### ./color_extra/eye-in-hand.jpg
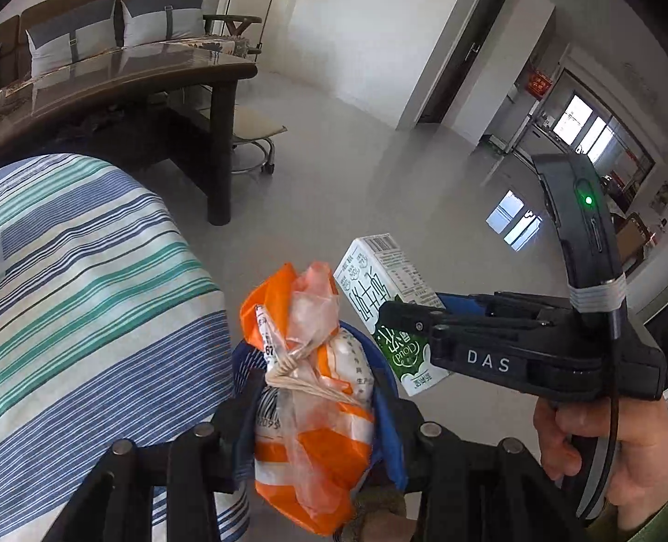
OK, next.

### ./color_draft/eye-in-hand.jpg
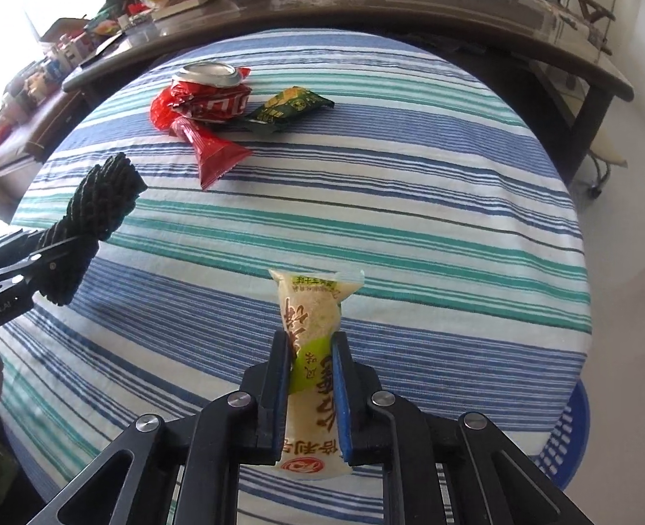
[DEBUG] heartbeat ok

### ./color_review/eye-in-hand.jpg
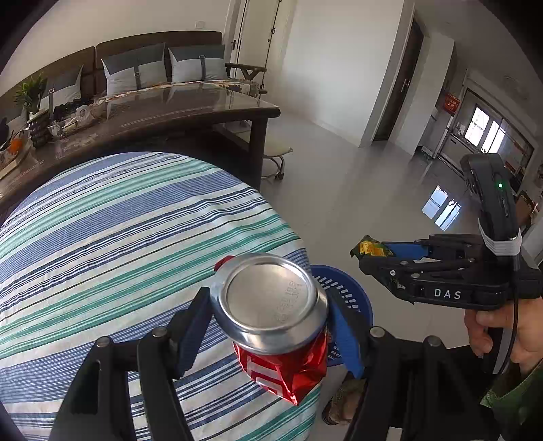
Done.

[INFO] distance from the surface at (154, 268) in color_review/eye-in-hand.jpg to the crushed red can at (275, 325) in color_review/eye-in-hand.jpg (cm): 16.6
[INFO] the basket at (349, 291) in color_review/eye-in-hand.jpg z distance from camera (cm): 50.3
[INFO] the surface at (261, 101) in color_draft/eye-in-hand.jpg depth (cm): 25.7
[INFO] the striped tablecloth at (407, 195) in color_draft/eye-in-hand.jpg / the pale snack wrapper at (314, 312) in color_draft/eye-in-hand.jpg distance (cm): 11.5
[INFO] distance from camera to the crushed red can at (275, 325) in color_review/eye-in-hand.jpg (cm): 8.9
